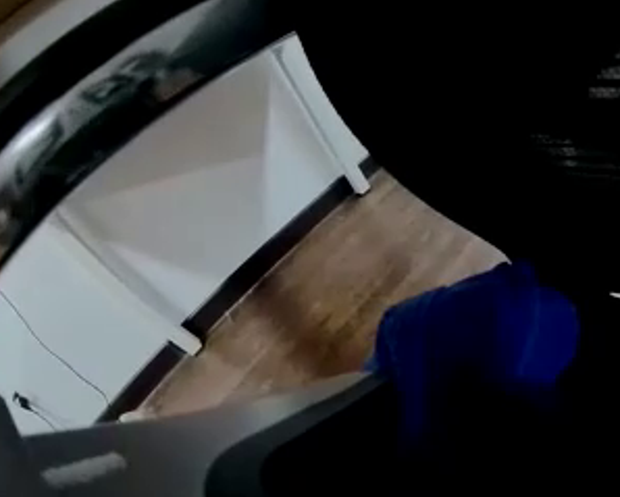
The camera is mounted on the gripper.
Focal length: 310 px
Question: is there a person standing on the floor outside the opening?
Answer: no, there's nobody standing on the floor.

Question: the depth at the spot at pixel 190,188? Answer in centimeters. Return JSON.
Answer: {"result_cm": 115.8}

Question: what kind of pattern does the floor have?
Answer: brown wood grain

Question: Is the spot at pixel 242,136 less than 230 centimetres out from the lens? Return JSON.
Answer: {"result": true}

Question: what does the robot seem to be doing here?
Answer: it looks like it's moving a blue cloth in or out of a dark machine with a rounded opening.

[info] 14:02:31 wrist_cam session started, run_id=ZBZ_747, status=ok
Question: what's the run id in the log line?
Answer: ZBZ_747

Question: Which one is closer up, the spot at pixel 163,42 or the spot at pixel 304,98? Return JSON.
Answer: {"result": "spot at pixel 163,42"}

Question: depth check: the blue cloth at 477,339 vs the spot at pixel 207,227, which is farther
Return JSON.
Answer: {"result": "spot at pixel 207,227"}

